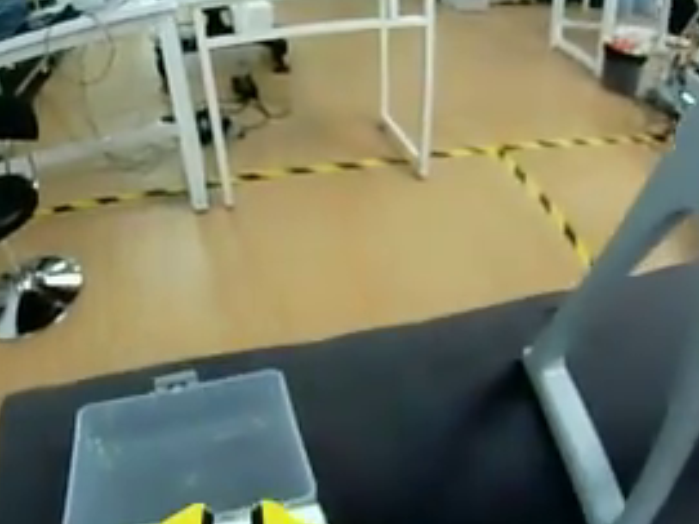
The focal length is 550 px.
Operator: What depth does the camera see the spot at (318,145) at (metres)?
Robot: About 2.163 metres.
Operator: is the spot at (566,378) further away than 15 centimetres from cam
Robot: yes
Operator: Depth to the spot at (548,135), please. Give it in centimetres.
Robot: It's 229.4 centimetres away.
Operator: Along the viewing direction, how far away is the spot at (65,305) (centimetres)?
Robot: Depth: 148.0 centimetres.
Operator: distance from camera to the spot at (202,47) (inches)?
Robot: Roughly 58.9 inches.
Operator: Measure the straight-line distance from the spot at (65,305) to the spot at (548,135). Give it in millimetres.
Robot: approx 2044 millimetres
